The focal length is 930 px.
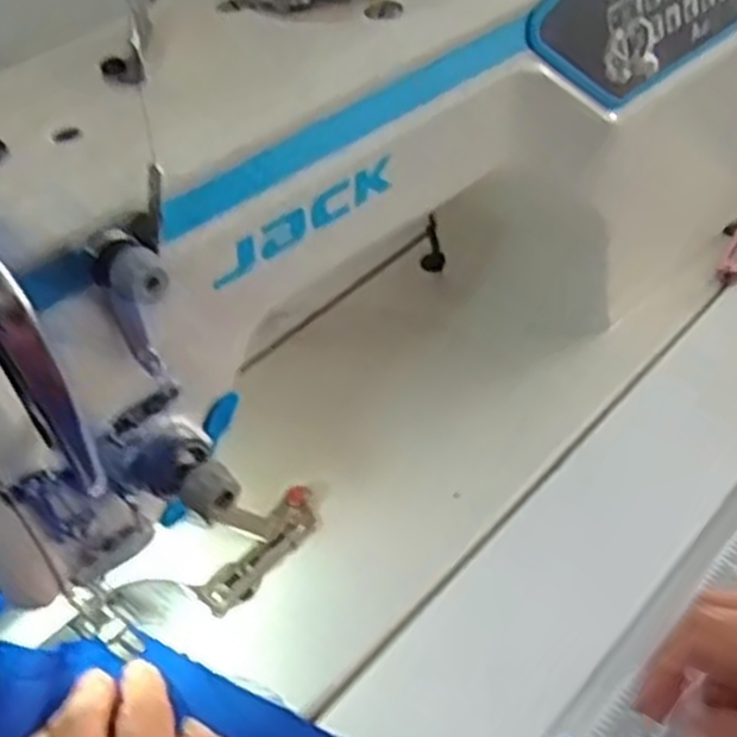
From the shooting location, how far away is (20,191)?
0.875 ft

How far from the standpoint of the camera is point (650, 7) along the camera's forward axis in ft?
1.266

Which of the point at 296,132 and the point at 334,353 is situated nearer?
the point at 296,132

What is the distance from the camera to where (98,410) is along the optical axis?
0.972ft

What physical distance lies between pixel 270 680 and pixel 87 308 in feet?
0.631

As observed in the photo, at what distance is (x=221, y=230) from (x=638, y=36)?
0.677 ft

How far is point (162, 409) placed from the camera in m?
0.318

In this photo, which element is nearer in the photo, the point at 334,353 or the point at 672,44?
the point at 672,44

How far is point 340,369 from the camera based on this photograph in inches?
20.09

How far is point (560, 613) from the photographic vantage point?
497 mm

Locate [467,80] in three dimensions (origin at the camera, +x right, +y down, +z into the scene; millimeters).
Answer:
(37, -104, 339)

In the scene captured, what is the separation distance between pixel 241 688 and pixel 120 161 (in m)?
0.226

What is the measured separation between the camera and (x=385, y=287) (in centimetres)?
56.9

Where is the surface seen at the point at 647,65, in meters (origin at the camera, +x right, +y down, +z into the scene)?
(0.122, -0.131, 0.395)

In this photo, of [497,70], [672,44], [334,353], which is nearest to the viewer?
[497,70]

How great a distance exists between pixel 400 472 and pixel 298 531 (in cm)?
5.7

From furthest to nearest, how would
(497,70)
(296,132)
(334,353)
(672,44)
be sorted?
(334,353) → (672,44) → (497,70) → (296,132)

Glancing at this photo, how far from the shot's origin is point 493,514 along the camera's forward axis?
45.2 centimetres

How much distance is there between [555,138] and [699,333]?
0.620 feet

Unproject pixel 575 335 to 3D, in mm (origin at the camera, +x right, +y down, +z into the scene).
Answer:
(120, -18, 523)

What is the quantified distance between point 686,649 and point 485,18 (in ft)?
0.777

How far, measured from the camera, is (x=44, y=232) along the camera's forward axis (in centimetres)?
26.2
